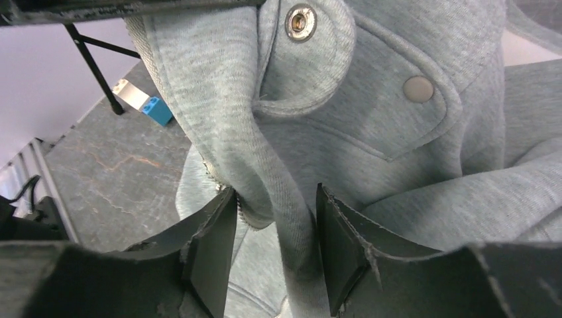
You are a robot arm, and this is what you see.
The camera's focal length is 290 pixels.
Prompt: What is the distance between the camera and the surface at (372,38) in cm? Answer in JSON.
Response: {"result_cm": 12}

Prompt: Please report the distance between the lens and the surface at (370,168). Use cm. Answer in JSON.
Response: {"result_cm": 17}

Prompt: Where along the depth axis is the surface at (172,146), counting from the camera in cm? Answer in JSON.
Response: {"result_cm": 46}

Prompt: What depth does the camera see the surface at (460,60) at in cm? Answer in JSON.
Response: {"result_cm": 13}

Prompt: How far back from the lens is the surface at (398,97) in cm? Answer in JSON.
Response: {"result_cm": 14}

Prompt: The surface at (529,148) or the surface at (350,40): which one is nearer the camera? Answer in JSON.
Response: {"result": "surface at (350,40)"}

